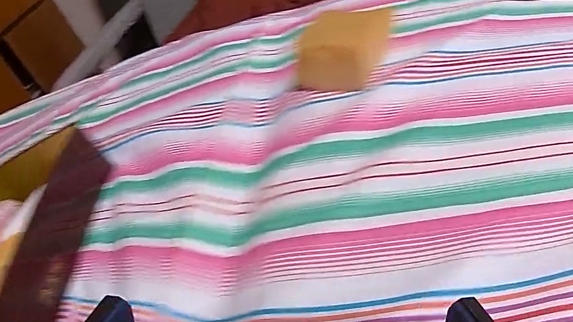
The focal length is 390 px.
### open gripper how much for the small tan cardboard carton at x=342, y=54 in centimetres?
6.1

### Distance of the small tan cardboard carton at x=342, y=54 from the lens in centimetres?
24.1

